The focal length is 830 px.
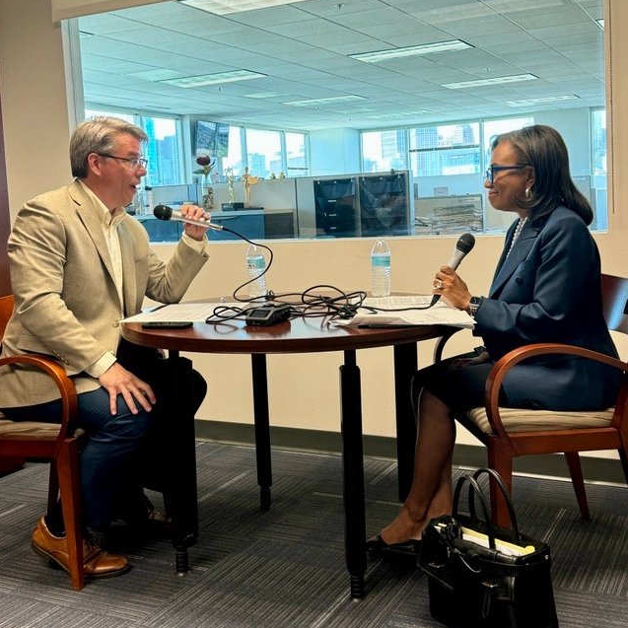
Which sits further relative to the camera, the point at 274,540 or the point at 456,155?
the point at 456,155

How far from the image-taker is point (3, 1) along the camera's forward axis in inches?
154

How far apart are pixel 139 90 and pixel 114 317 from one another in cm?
402

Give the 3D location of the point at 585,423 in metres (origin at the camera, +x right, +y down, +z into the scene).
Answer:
(0.73, 0.30, 2.27)

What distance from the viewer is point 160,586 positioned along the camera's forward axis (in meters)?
2.42

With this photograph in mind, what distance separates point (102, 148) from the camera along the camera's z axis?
2.65 m

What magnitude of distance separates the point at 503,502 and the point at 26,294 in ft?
4.88

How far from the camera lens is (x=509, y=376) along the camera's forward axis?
2.32 metres

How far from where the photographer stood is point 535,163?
7.93ft

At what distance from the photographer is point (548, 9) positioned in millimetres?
5691

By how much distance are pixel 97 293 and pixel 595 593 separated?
1.71 metres

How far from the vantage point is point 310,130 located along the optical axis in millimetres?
7351

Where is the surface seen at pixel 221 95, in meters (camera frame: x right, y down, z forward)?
(-0.76, -1.78, 6.76)

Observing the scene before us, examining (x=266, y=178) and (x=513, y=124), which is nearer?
(x=513, y=124)

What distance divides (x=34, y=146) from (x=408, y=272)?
1.94 m

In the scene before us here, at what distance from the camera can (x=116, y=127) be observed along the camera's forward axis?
2678 mm

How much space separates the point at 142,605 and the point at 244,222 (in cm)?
216

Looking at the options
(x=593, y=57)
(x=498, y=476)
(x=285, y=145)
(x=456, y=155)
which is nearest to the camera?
(x=498, y=476)

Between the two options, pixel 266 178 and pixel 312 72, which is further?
pixel 312 72

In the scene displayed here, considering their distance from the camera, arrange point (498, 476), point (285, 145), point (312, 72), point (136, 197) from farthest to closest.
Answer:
1. point (312, 72)
2. point (285, 145)
3. point (136, 197)
4. point (498, 476)

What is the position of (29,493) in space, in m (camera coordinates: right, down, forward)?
(-1.15, 0.72, 3.31)

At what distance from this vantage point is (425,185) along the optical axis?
3.91 m

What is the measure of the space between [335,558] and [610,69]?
1.96 m
